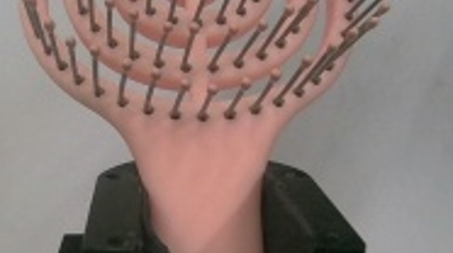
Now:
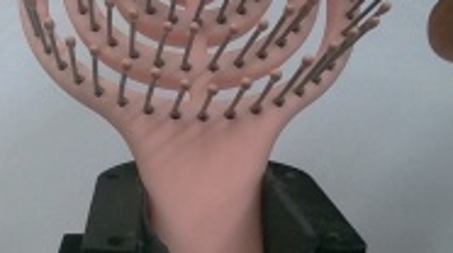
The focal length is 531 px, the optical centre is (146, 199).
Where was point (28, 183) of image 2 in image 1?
out of view
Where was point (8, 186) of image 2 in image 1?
out of view
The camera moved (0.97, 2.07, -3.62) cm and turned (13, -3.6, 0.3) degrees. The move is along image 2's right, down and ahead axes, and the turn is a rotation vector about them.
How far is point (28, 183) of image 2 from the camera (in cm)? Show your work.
In image 1: out of view, so can't triangulate
Depth by eye ≈ 27.2 cm
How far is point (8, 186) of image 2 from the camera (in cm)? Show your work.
In image 1: out of view, so can't triangulate
Depth by eye ≈ 27.1 cm
